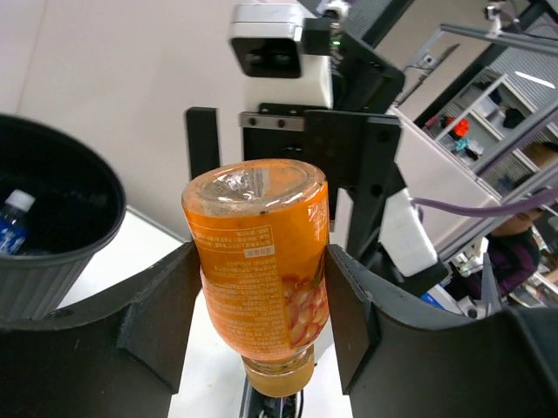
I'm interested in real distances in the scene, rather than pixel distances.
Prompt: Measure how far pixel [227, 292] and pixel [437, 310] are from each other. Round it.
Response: 0.09 meters.

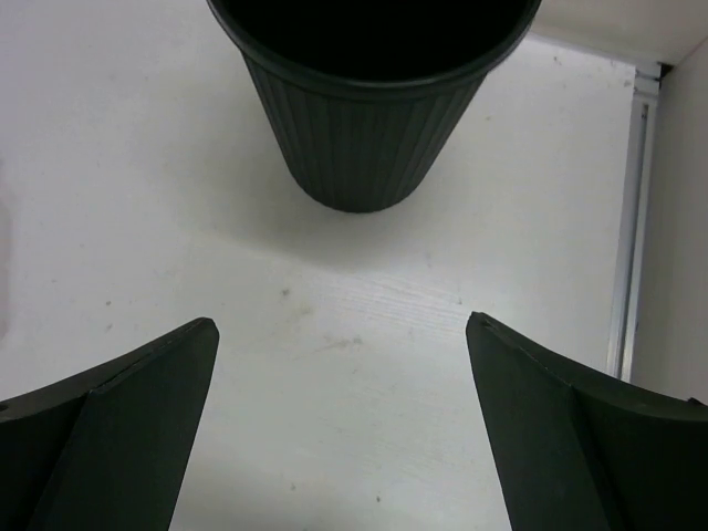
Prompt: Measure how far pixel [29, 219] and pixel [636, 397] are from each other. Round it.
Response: 0.61 meters.

